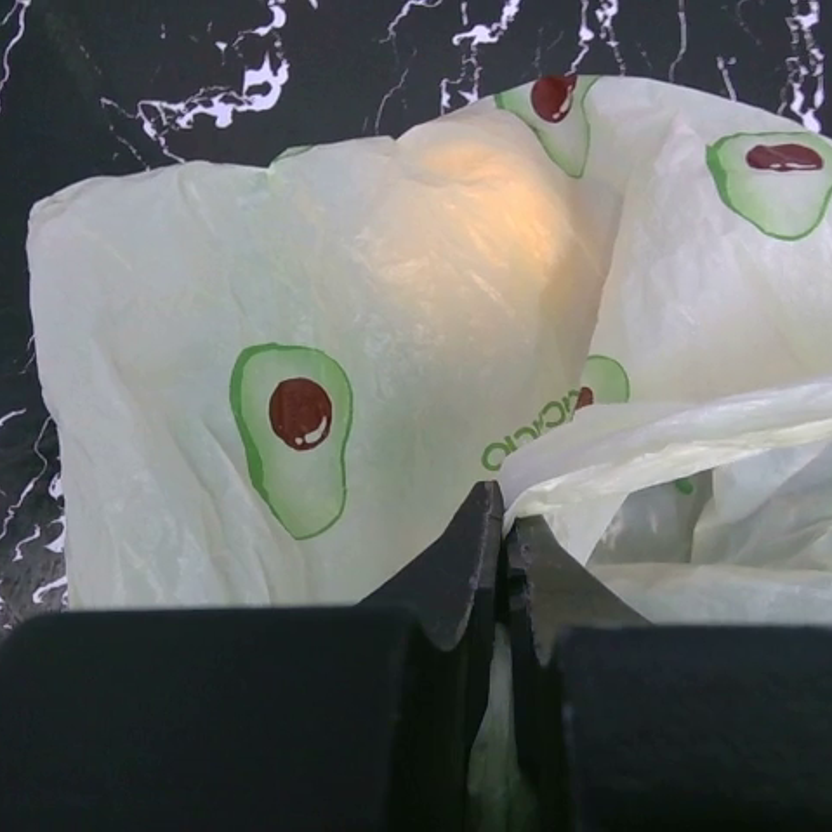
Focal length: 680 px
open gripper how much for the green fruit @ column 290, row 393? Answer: 4.1 cm
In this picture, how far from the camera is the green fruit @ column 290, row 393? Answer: 27.8 cm
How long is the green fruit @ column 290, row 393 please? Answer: 7.7 cm
